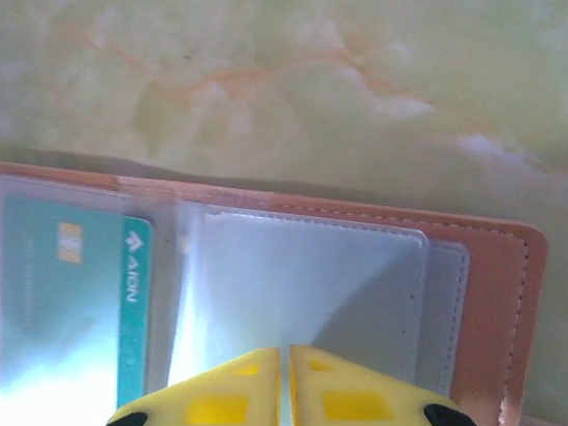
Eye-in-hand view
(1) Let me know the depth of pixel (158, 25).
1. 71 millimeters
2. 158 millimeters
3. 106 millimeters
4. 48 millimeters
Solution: 3
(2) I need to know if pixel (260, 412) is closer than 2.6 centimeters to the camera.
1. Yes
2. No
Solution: 2
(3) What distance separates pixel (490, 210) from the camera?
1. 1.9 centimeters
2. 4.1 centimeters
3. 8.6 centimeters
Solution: 3
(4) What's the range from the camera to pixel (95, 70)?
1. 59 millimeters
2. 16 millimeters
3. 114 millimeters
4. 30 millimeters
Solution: 3
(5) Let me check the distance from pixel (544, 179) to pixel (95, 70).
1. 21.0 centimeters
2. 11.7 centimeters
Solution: 2
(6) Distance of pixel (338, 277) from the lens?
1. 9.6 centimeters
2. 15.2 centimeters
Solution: 1
